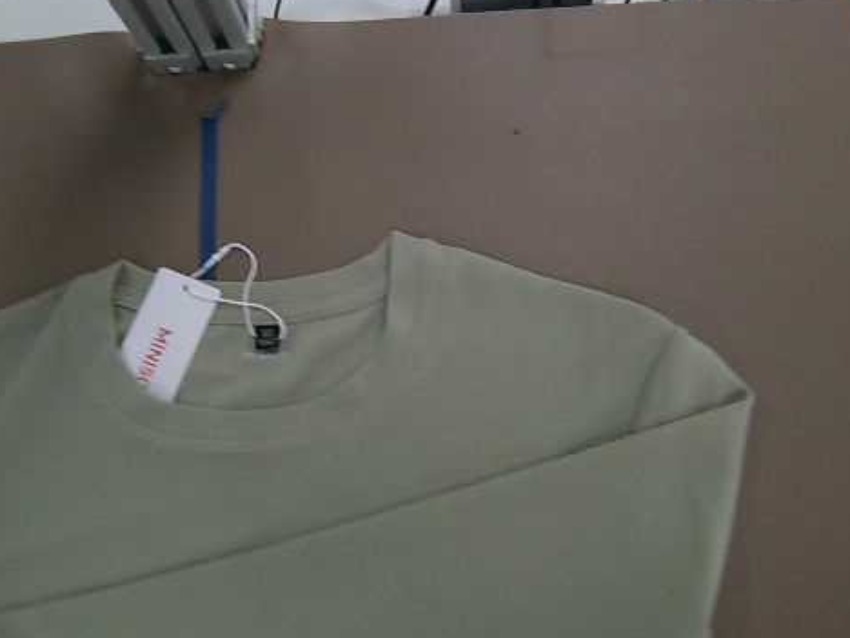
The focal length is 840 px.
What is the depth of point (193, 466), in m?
0.47
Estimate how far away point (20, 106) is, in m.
0.52
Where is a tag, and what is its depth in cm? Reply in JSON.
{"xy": [162, 340], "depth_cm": 48.5}
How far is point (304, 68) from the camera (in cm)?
51.6
